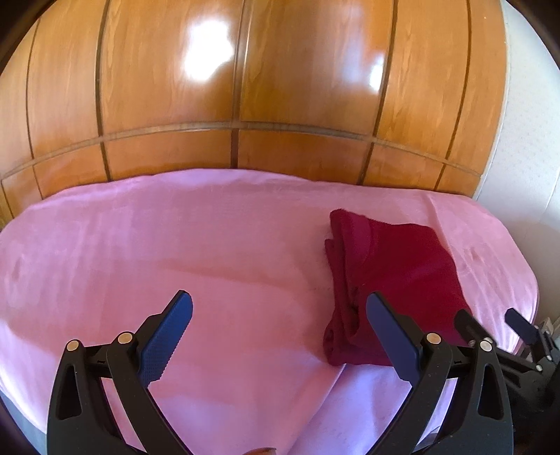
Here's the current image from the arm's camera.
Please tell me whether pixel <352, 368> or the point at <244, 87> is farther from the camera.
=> the point at <244, 87>
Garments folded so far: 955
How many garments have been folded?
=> 955 garments
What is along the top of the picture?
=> A glossy wooden panel
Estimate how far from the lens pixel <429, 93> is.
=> roughly 44.0 cm
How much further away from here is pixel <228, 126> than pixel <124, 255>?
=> roughly 18.6 cm
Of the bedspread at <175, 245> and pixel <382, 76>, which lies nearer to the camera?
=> the bedspread at <175, 245>
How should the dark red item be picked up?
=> Grip a fold of the fabric gently and lift slowly so it stays folded.
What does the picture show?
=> A folded dark red cloth item lies on a pink-covered bed with a glossy wooden panel behind it, and black gripper parts are at the bottom.
